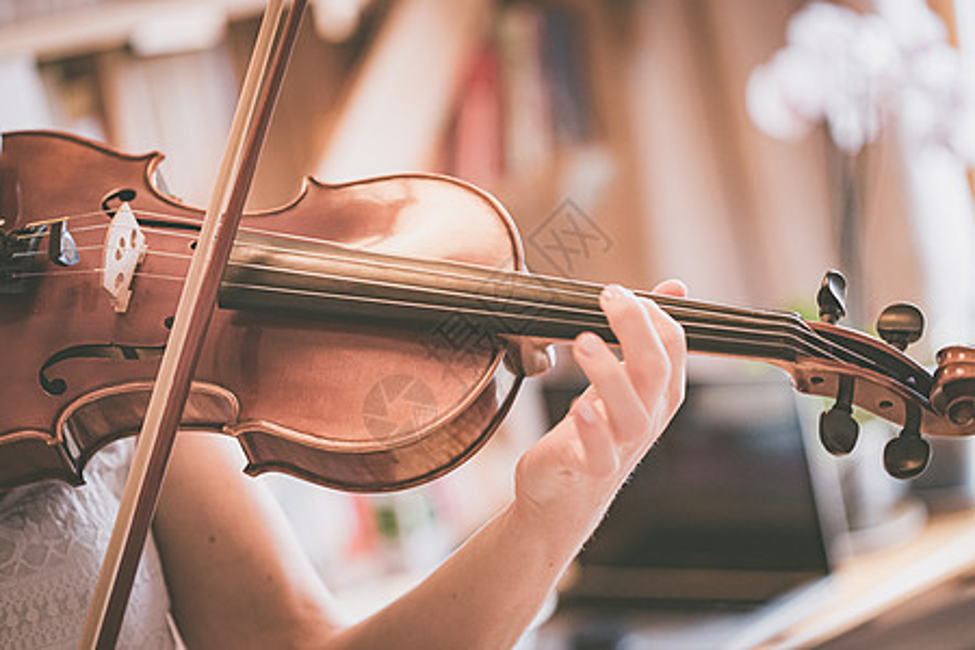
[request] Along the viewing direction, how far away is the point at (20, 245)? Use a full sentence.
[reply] From the viewpoint of this photo, the point at (20, 245) is 70.9 cm away.
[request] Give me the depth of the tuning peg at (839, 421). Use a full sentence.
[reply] The photo places the tuning peg at (839, 421) at a depth of 68.6 cm.
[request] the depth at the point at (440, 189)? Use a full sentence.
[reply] In this image, the depth of the point at (440, 189) is roughly 73.8 cm.
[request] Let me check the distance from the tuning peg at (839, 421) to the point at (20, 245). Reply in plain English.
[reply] Straight-line distance, the tuning peg at (839, 421) to the point at (20, 245): 40.2 cm.
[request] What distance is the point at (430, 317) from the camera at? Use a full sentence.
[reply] The point at (430, 317) is at a depth of 67.4 cm.
